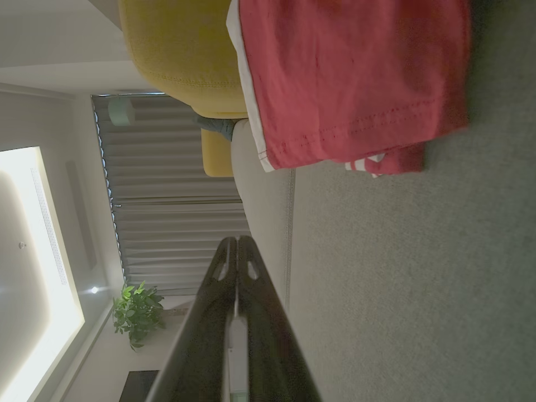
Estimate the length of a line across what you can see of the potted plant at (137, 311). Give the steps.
Real size: about 67.2 cm
Edges: (121, 292), (153, 330)
Size in the image = sqrt((153 - 121)^2 + (330 - 292)^2) = 50 px
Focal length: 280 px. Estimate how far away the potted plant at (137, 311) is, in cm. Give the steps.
Depth = focal length * real size / size in the image = 280 * 67.2 / 50 = 376.3 cm
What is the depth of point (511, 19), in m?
0.101
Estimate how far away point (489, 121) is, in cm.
11.4
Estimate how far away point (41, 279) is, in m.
2.858
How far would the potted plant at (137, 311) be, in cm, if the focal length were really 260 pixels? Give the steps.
Depth = focal length * real size / size in the image = 260 * 67.2 / 50 = 349.4 cm
